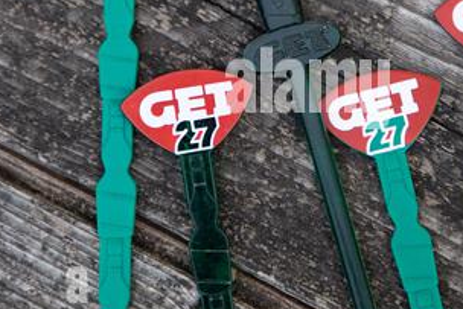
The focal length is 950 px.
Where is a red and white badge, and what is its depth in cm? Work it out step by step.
Location: (188, 108)
Opposite edges: (128, 117), (249, 98)
Size in the image = √((249 − 128)² + (117 − 98)²) = 122 px
Actual size ≈ 2.8 cm
Distance from the camera = focal length × actual size / size in the image = 950 × 2.8 / 122 = 21.8 cm
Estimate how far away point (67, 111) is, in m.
0.220
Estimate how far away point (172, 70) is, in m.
0.220
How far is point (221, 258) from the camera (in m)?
0.212
